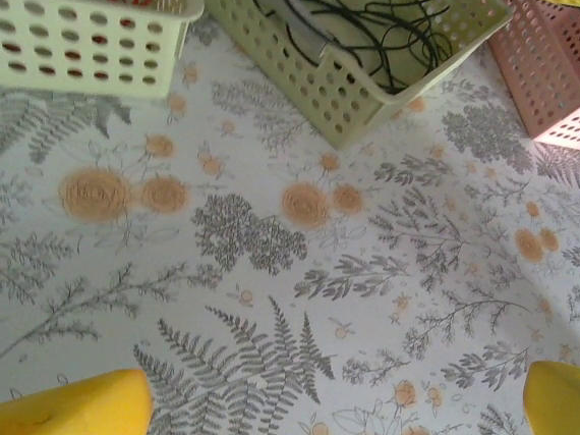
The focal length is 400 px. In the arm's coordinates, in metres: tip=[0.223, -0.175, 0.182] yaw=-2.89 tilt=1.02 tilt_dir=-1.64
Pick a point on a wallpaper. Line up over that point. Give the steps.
Wallpaper: at (336, 316)
Spot straight below the gripper: (206, 424)
Offset right in the image: about 0.084 m
Offset up in the image: about 0.074 m
Image right, in the arm's axes = (cos(yaw), sin(yaw)) = (cos(-2.89), sin(-2.89)) = (-0.969, -0.249)
Image up, in the arm's axes = (-sin(yaw), cos(yaw)) = (0.249, -0.969)
Move = offset right * image right + offset up * image up = 0.084 * (-0.969, -0.249) + 0.074 * (0.249, -0.969) = (-0.063, -0.093) m
New position = tip + move = (0.223, -0.175) + (-0.063, -0.093) = (0.160, -0.268) m
Length of the move = sqrt((-0.063)^2 + (-0.093)^2) = 0.112 m
Already lined up (within 0.02 m)? 0.112 >= 0.02, so no
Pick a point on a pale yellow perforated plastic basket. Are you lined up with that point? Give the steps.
Pale yellow perforated plastic basket: at (66, 43)
Spot straight below the gripper: (206, 424)
Offset right in the image: about -0.118 m
Offset up in the image: about 0.199 m
Image right, in the arm's axes = (cos(yaw), sin(yaw)) = (cos(-2.89), sin(-2.89)) = (-0.969, -0.249)
Image up, in the arm's axes = (-sin(yaw), cos(yaw)) = (0.249, -0.969)
Move = offset right * image right + offset up * image up = -0.118 * (-0.969, -0.249) + 0.199 * (0.249, -0.969) = (0.164, -0.163) m
New position = tip + move = (0.223, -0.175) + (0.164, -0.163) = (0.387, -0.338) m
Length of the move = sqrt(0.164^2 + (-0.163)^2) = 0.231 m
Lined up (within 0.02 m)? 0.231 >= 0.02, so no
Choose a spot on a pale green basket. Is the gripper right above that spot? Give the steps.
Pale green basket: at (338, 97)
Spot straight below the gripper: (206, 424)
Offset right in the image: about 0.062 m
Offset up in the image: about 0.237 m
Image right, in the arm's axes = (cos(yaw), sin(yaw)) = (cos(-2.89), sin(-2.89)) = (-0.969, -0.249)
Image up, in the arm's axes = (-sin(yaw), cos(yaw)) = (0.249, -0.969)
Move = offset right * image right + offset up * image up = 0.062 * (-0.969, -0.249) + 0.237 * (0.249, -0.969) = (-0.001, -0.245) m
New position = tip + move = (0.223, -0.175) + (-0.001, -0.245) = (0.222, -0.420) m
Length of the move = sqrt((-0.001)^2 + (-0.245)^2) = 0.245 m
Lined up (within 0.02 m)? 0.245 >= 0.02, so no
